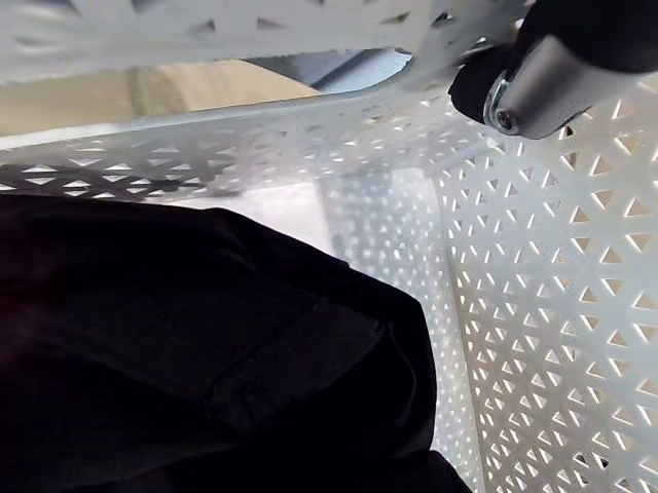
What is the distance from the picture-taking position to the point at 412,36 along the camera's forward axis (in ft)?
0.208

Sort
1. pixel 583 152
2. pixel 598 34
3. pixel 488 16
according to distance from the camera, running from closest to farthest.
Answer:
pixel 598 34, pixel 488 16, pixel 583 152

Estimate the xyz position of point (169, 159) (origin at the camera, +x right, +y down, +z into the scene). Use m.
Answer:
(-0.055, -0.031, 0.102)

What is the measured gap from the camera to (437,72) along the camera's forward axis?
7.2cm

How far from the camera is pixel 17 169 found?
0.077 m

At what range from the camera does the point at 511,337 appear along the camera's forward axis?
20.8 cm

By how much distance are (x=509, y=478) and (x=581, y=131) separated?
276 millimetres

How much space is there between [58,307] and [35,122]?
0.039 m

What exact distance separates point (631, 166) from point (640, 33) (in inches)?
2.27

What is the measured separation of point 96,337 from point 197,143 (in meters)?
0.057

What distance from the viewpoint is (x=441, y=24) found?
63 mm

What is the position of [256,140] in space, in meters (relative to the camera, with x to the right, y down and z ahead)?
(-0.025, -0.036, 0.098)

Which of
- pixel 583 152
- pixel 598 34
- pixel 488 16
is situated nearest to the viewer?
pixel 598 34

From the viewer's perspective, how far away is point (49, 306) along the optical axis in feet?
0.225

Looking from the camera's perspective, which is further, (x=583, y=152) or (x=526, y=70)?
(x=583, y=152)

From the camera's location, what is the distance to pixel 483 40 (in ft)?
0.213

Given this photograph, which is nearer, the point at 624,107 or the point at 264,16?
the point at 264,16

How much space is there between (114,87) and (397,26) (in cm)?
5.9

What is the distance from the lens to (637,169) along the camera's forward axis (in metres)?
0.081

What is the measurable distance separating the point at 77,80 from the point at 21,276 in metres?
0.045

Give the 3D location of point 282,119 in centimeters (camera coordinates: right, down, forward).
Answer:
(-1.5, -3.7, 8.5)

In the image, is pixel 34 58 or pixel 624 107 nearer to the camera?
pixel 34 58

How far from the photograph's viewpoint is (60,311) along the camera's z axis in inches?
2.72
